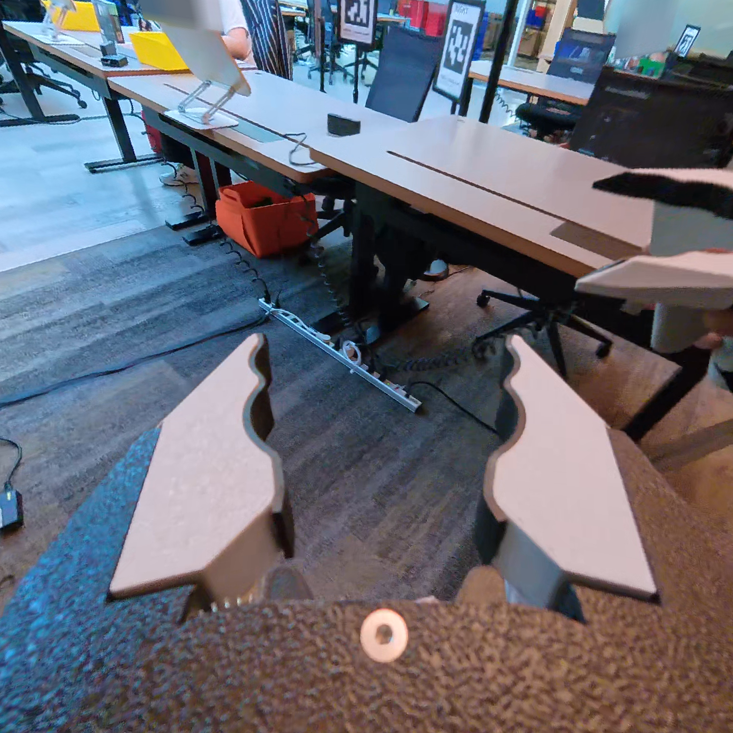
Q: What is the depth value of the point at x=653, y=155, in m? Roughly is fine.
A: Roughly 1.34m from the viewpoint.
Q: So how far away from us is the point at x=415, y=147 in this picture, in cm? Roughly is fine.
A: Somewhere near 115cm.
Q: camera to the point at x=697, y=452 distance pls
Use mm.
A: Approximately 1396mm.
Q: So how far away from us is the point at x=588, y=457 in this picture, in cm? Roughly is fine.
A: The point at x=588, y=457 sits about 8cm away.
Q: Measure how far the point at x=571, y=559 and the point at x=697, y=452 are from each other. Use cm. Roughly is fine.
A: roughly 186cm
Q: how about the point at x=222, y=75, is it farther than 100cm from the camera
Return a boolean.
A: True
